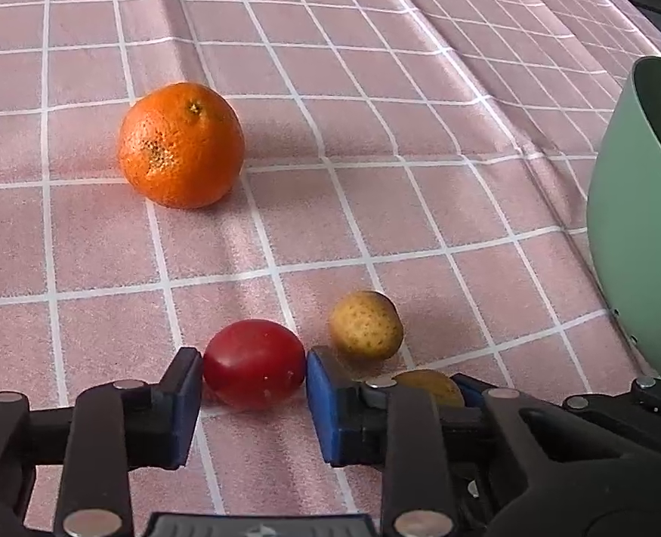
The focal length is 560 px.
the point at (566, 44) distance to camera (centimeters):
41.6
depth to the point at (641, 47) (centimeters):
49.9
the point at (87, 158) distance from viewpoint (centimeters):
20.2
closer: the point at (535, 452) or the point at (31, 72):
point at (535, 452)
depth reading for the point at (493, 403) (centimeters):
10.0
